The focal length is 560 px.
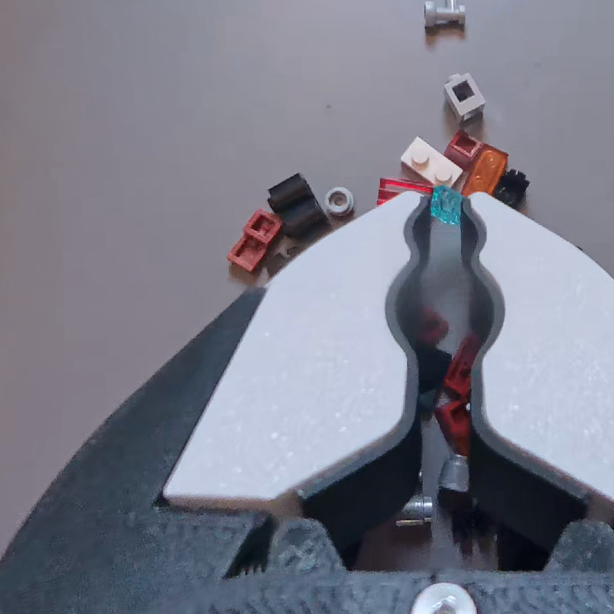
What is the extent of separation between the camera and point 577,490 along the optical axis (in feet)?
0.203

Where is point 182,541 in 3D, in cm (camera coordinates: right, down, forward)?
(-1.1, 2.4, 6.8)

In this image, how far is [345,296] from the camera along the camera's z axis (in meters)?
0.096

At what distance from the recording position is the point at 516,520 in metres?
0.073

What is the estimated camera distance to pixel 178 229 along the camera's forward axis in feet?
0.549

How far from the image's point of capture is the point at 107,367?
0.567 ft

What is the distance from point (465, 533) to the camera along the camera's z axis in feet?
0.491

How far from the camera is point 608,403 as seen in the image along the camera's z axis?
6.9 centimetres

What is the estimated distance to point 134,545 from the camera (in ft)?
0.226

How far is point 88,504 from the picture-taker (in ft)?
0.242
